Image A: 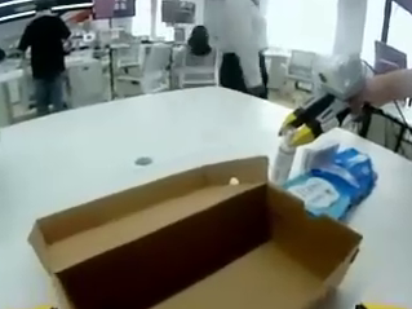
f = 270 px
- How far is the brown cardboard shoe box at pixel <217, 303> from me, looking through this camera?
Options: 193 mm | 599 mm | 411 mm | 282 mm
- 282 mm
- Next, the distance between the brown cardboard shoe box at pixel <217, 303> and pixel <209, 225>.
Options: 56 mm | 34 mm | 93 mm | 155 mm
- 93 mm
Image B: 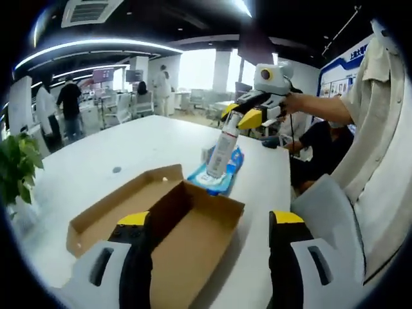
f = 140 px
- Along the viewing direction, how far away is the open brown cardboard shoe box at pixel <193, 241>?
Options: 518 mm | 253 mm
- 253 mm
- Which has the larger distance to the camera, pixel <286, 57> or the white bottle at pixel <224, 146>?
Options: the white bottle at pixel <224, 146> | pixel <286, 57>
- pixel <286, 57>
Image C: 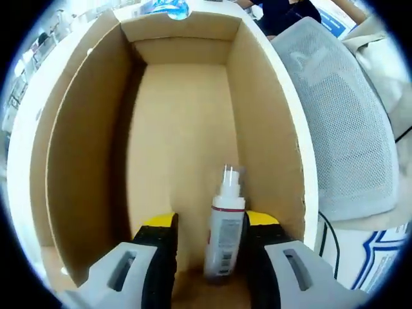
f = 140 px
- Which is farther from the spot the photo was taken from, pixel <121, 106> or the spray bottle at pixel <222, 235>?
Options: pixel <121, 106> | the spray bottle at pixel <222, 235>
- pixel <121, 106>
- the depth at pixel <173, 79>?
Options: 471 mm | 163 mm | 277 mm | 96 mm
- 163 mm
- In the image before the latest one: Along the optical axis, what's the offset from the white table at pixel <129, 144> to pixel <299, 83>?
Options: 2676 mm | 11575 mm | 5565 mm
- 2676 mm
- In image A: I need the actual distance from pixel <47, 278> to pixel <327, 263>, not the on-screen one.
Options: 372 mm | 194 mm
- 372 mm
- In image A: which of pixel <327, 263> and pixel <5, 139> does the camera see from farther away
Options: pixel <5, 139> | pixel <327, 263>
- pixel <5, 139>
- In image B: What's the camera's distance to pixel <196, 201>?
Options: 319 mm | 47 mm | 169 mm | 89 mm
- 319 mm
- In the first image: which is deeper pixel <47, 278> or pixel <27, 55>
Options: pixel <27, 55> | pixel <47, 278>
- pixel <27, 55>
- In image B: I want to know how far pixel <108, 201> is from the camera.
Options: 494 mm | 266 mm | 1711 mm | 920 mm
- 266 mm
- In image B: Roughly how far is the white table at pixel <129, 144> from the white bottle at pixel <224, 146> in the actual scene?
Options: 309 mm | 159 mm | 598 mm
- 598 mm
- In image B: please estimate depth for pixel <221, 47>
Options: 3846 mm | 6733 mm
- 3846 mm
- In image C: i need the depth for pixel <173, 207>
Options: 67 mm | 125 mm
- 125 mm
